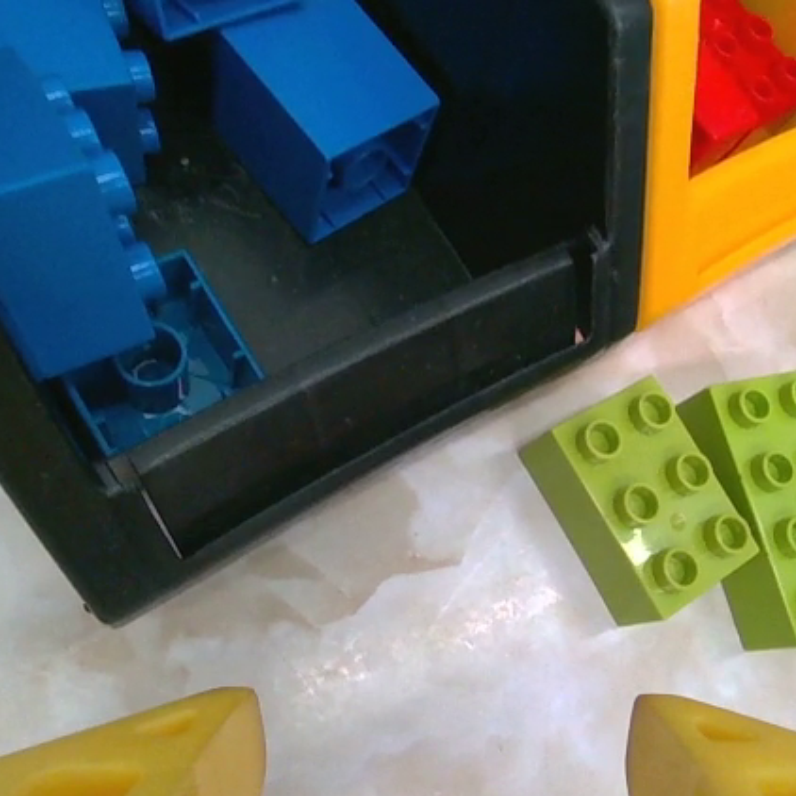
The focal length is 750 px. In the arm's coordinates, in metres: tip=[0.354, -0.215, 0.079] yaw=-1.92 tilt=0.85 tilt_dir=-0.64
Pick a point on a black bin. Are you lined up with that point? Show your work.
Black bin: pixel (359, 404)
Spot straight below the gripper: (347, 727)
Error right in the image: about -0.008 m
Error up in the image: about 0.054 m
Image right, in the arm's axes = (cos(yaw), sin(yaw)) = (cos(-1.92), sin(-1.92)) = (-0.342, -0.940)
Image up, in the arm's axes = (-sin(yaw), cos(yaw)) = (0.940, -0.342)
Move = error right * image right + error up * image up = -0.008 * (-0.342, -0.940) + 0.054 * (0.940, -0.342) = (0.053, -0.011) m
Goal = tip + move = (0.354, -0.215) + (0.053, -0.011) = (0.407, -0.226) m
Distance to move = sqrt(0.053^2 + (-0.011)^2) = 0.054 m
Lined up (within 0.02 m)? 0.054 >= 0.02, so no
